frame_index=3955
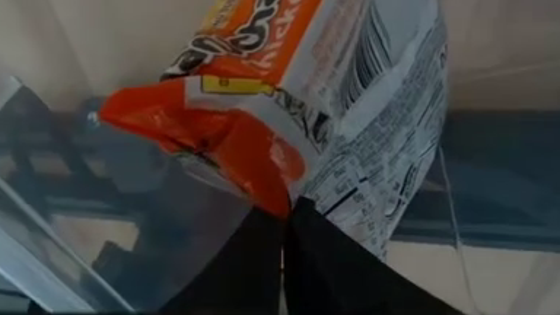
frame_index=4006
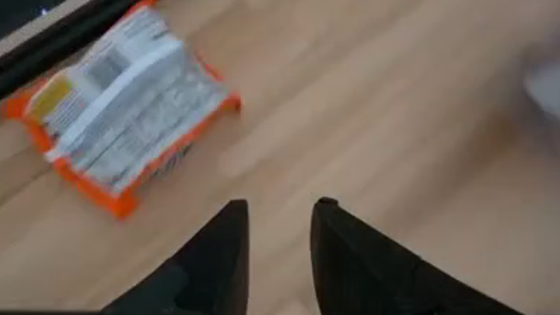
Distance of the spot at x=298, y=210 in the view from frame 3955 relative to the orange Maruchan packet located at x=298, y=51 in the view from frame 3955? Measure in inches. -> Just about 1.3 inches.
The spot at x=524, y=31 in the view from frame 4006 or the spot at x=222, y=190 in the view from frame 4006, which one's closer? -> That would be the spot at x=222, y=190 in the view from frame 4006.
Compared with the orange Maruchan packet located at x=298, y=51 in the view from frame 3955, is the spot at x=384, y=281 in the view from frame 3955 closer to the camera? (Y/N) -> Y
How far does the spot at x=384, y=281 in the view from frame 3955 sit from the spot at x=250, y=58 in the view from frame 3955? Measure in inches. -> Somewhere around 1.9 inches.
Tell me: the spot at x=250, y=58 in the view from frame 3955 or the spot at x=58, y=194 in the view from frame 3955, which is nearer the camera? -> I'd say the spot at x=250, y=58 in the view from frame 3955.
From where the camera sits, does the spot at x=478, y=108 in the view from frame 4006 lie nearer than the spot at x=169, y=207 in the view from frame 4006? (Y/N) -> N
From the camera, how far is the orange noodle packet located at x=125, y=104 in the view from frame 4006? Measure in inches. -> The camera is 12.8 inches from the orange noodle packet located at x=125, y=104 in the view from frame 4006.
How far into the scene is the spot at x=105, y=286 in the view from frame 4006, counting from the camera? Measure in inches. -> Maybe 13.0 inches.
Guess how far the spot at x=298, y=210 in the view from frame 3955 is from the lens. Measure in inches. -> 3.8 inches, roughly.
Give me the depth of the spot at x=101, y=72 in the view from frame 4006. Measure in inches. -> It's roughly 12.7 inches from the lens.
